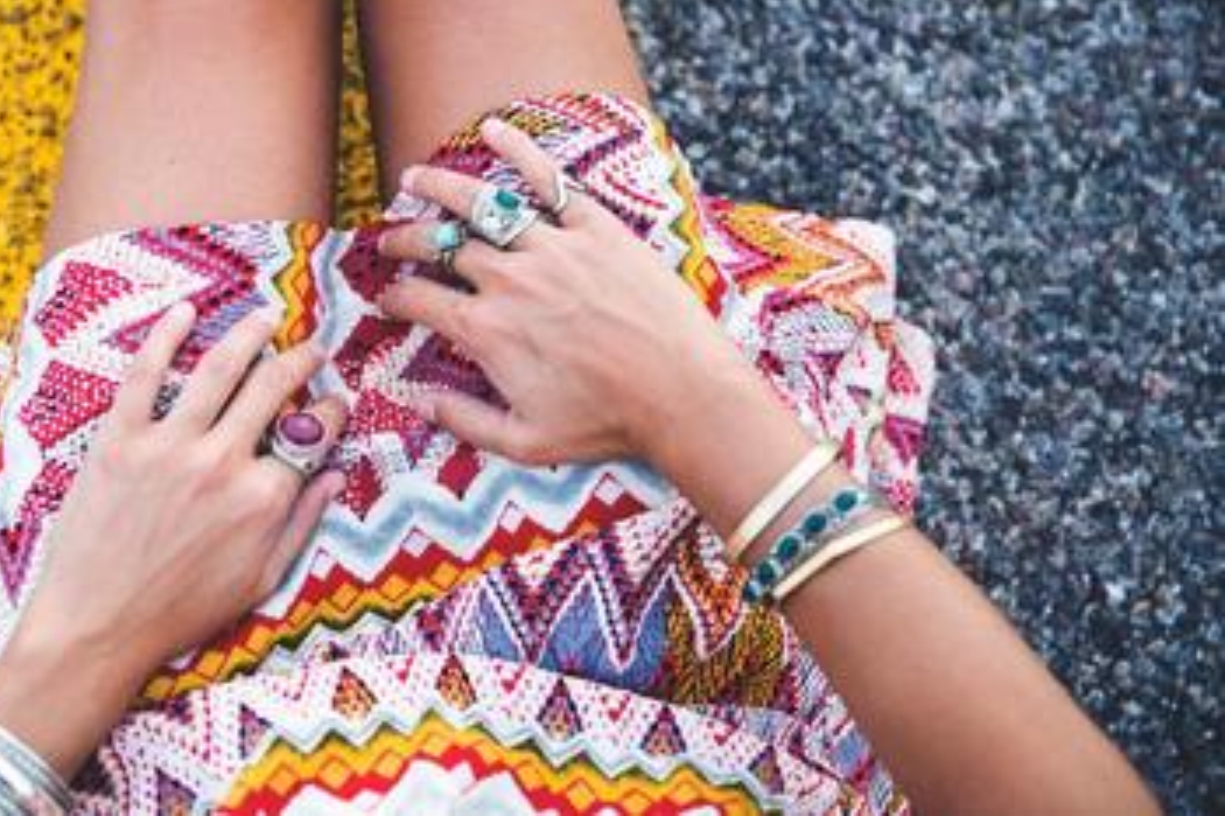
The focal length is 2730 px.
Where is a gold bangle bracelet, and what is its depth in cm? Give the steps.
Pixel: (838, 551)
Opposite edges: (775, 593), (897, 516)
Size in the image = √((897 - 775)² + (593 - 516)²) = 144 px
Actual size ≈ 5.5 cm
Distance = focal length × actual size / size in the image = 2730 × 5.5 / 144 = 104.3 cm
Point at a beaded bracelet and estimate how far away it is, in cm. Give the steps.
Pixel: (806, 541)
Opposite edges: (743, 597), (862, 488)
Size in the image = √((862 - 743)² + (597 - 488)²) = 161 px
Actual size ≈ 6.1 cm
Distance = focal length × actual size / size in the image = 2730 × 6.1 / 161 = 103.4 cm
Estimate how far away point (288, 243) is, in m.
1.129
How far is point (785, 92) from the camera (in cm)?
137.0
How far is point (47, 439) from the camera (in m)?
1.094
